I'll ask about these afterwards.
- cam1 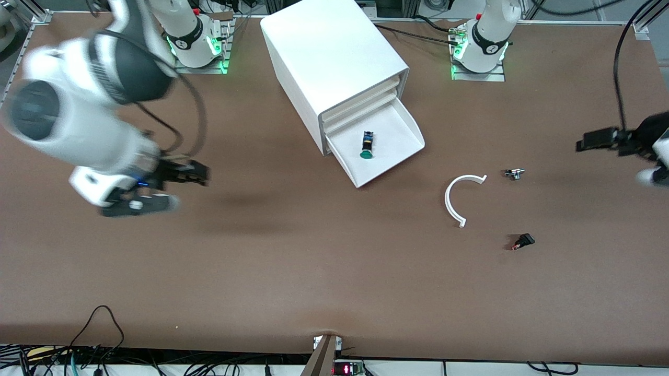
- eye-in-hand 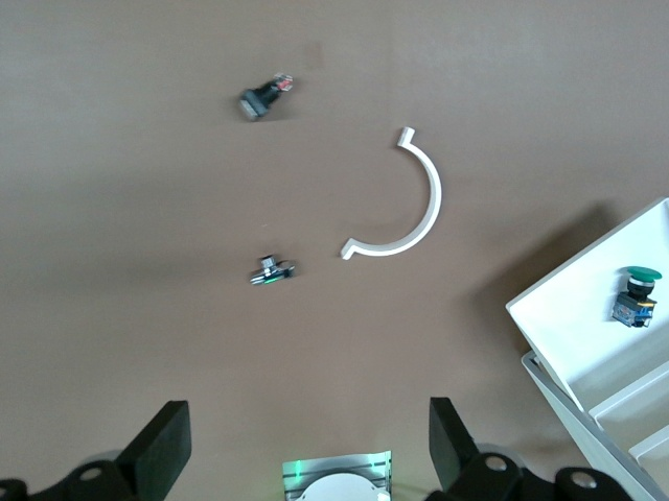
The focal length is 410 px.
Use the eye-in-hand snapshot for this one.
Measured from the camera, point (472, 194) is 573 millimetres away.
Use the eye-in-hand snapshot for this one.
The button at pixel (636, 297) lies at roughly 533 millimetres from the camera.
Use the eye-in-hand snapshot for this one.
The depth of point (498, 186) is 573 millimetres.
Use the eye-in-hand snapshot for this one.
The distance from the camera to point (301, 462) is 706 millimetres.
